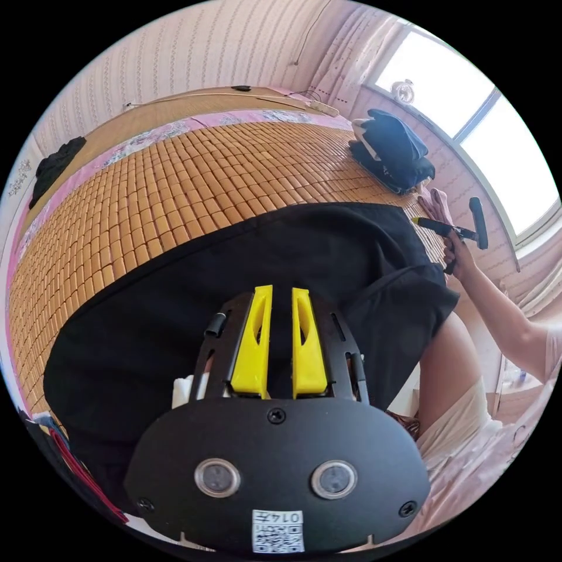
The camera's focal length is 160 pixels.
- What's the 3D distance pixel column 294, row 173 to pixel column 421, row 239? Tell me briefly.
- Somewhere around 0.53 meters.
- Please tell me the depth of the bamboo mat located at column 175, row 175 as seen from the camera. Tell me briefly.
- 0.32 meters, roughly.
